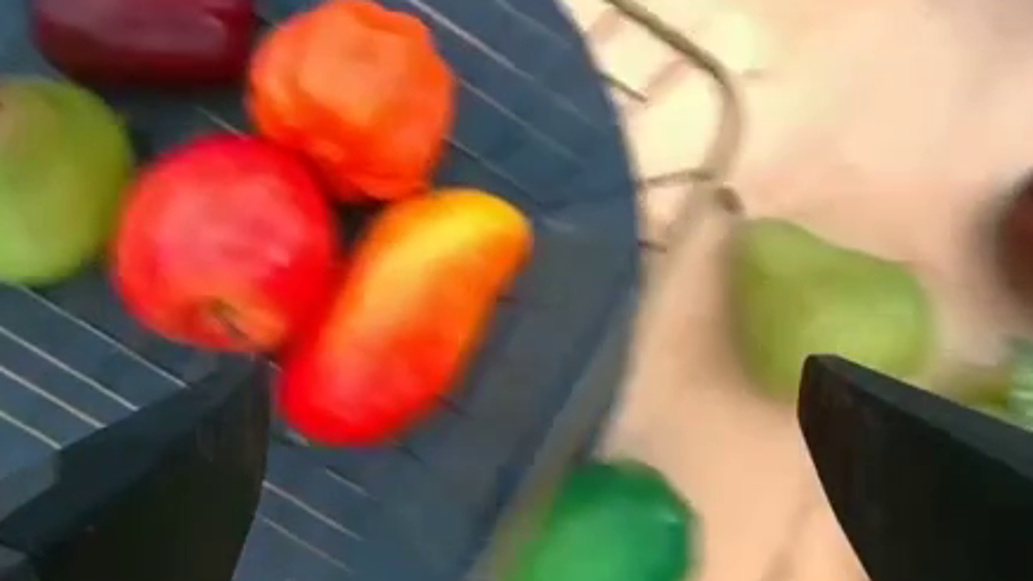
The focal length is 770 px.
1. Counting sideways only, which of the red apple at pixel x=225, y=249 or the green pear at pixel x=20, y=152 sits farther from the right side of the frame?
[A] the green pear [B] the red apple
A
2. Starting at the green pear and applying the offset to the red apple twice, on which side of the red apple do you land, right or left?
[A] right [B] left
A
